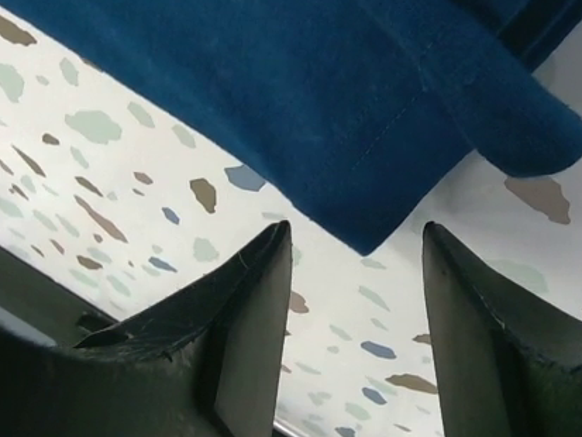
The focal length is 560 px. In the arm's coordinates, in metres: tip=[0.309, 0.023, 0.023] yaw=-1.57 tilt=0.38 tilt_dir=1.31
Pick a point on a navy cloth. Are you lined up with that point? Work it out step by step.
Navy cloth: pixel (347, 62)
Where the gripper would land: (360, 226)
Error right in the image ~ -0.006 m
Error up in the image ~ 0.046 m
Image right, in the arm's axes = (cos(yaw), sin(yaw)) = (cos(-1.57), sin(-1.57)) = (0.001, -1.000)
Image up, in the arm's axes = (-sin(yaw), cos(yaw)) = (1.000, 0.001)
Move = error right * image right + error up * image up = -0.006 * (0.001, -1.000) + 0.046 * (1.000, 0.001) = (0.046, 0.006) m
New position = tip + move = (0.309, 0.023) + (0.046, 0.006) = (0.355, 0.029) m
Length of the move = sqrt(0.046**2 + 0.006**2) = 0.046 m
Lined up (within 0.02 m)? 0.046 >= 0.02, so no
